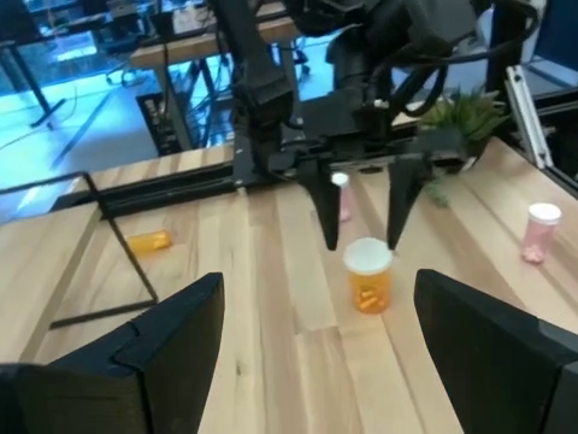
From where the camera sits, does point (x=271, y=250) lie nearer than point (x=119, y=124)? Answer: yes
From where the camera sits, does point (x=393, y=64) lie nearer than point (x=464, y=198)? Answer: yes
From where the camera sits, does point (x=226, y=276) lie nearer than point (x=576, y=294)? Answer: no
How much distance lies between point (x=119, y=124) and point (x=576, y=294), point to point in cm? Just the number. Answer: 362.2
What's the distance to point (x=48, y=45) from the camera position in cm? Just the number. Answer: 362.8
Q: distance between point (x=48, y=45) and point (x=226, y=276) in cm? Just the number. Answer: 419.5
